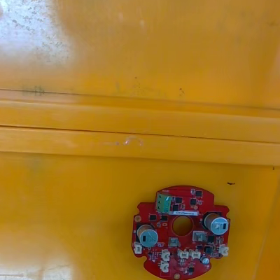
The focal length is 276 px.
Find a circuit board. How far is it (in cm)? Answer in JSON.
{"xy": [180, 232], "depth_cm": 25.8}
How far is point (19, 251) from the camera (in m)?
0.261
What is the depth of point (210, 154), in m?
0.174
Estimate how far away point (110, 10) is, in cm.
20.3
